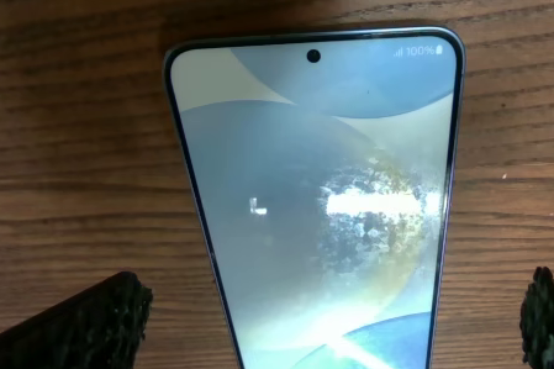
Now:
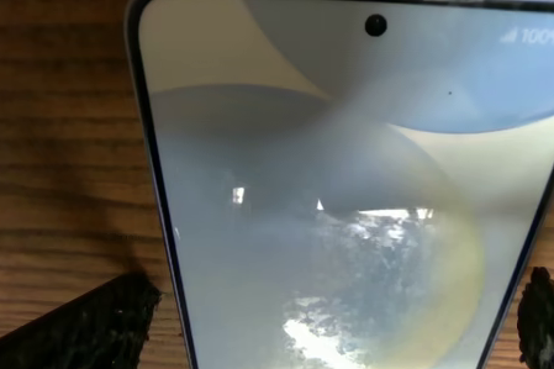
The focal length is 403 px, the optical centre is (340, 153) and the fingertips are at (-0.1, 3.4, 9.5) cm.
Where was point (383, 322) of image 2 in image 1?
[356, 259]
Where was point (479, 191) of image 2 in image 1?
[404, 156]
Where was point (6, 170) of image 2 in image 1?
[90, 173]
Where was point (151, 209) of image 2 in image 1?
[188, 192]
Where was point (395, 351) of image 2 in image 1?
[369, 282]
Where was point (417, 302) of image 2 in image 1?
[378, 241]
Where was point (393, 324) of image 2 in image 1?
[363, 259]
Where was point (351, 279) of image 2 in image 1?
[327, 228]
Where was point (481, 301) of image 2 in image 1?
[425, 236]
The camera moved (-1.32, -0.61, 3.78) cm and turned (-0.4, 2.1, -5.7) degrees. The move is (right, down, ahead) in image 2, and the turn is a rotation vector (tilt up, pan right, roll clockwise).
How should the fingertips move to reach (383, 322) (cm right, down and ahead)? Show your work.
Same point in image 1: (356, 259)
Lens distortion: small
With the camera's turn undone = (356, 259) rotated by (0.4, -2.1, 5.7) degrees = (331, 256)
Shift in y = 256 - 322 = -66 px
Pixels from centre = 256 - 153 = 103 px
Depth = (focal length * move down - pixels from centre * move ahead) / shift = (403 * (-0.61) - 103 * 3.78) / (-66) = (-245.83 - 389.34) / (-66) = -635.17 / (-66) = 9.6 cm
Right of the camera = (x - centre x) * depth / focal length = (383 - 340) * 9.6 / 403 = 1.0 cm
Down from the camera = (y - centre y) * depth / focal length = (322 - 153) * 9.6 / 403 = 4.0 cm
From the fingertips = (right, down, depth) - fingertips = (1.0, 4.0, 9.6) - (-0.1, 3.4, 9.5) = (1.1, 0.6, 0.1) cm
Between the fingers? yes
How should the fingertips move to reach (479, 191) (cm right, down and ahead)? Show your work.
Same point in image 1: (404, 156)
Lens distortion: small
With the camera's turn undone = (404, 156) rotated by (0.4, -2.1, 5.7) degrees = (388, 159)
Shift in x = 388 - 479 = -91 px
Pixels from centre = 388 - 340 = 48 px
Depth = (focal length * move right - pixels from centre * move ahead) / shift = (403 * (-1.32) - 48 * 3.78) / (-91) = (-531.96 - 181.44) / (-91) = -713.4 / (-91) = 7.8 cm
Right of the camera = (x - centre x) * depth / focal length = (479 - 340) * 7.8 / 403 = 2.7 cm
Down from the camera = (y - centre y) * depth / focal length = (191 - 153) * 7.8 / 403 = 0.7 cm
From the fingertips = (right, down, depth) - fingertips = (2.7, 0.7, 7.8) - (-0.1, 3.4, 9.5) = (2.8, -2.7, -1.7) cm
Between the fingers? no
